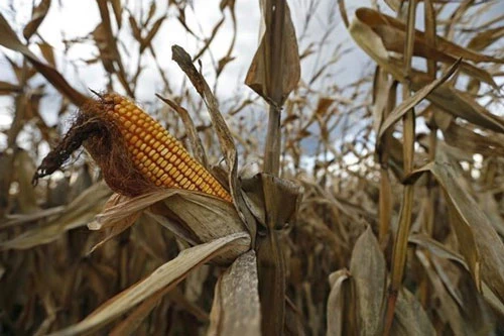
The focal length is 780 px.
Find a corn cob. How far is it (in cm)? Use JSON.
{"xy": [158, 150], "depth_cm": 70.3}
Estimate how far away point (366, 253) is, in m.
0.905
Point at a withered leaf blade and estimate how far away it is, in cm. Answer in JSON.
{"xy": [220, 132], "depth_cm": 73.1}
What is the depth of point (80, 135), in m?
0.695
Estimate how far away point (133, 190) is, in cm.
71.2
